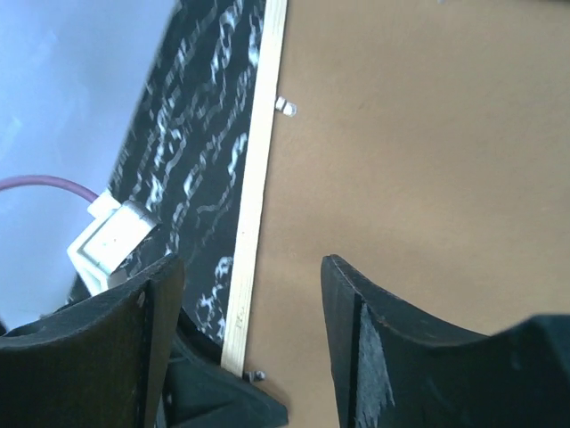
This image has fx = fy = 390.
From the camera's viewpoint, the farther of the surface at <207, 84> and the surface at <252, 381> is the surface at <207, 84>.
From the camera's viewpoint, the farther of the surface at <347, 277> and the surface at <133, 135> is the surface at <133, 135>.
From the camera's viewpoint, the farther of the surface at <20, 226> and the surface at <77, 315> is the surface at <20, 226>.
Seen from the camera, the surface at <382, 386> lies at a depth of 7 centimetres.
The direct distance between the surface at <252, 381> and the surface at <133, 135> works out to 44 centimetres.
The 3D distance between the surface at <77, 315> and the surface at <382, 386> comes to 7 centimetres.
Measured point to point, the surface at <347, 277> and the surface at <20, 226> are 56 centimetres apart.
